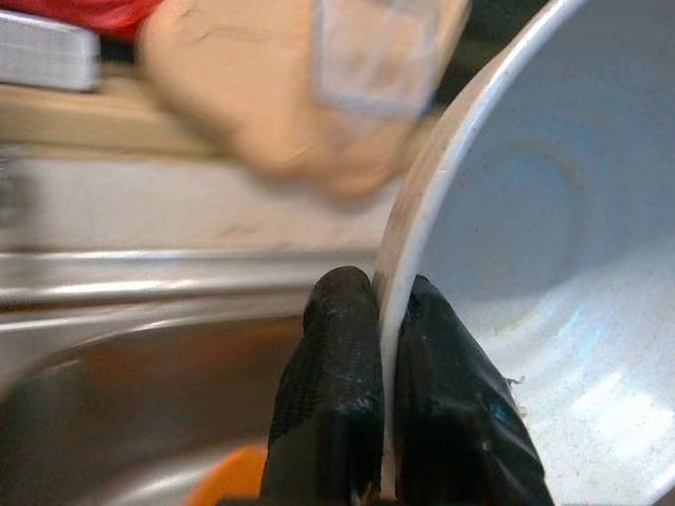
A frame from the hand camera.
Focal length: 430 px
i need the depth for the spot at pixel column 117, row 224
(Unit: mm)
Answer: 368 mm
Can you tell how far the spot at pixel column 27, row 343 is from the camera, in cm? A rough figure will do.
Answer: 29 cm
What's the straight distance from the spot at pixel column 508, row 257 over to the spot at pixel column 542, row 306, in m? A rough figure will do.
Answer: 0.03 m
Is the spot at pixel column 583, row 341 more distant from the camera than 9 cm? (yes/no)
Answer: Yes
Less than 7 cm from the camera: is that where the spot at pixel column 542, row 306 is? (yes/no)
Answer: No
